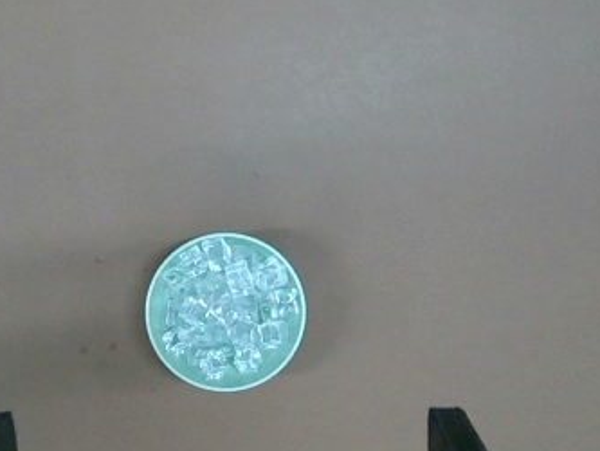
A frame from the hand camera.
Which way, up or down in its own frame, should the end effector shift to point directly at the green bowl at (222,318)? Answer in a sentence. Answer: You'd move down.
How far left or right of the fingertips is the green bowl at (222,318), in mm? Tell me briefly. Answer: Roughly 25 millimetres to the left.
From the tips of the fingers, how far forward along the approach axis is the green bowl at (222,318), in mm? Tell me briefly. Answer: Around 425 millimetres forward.
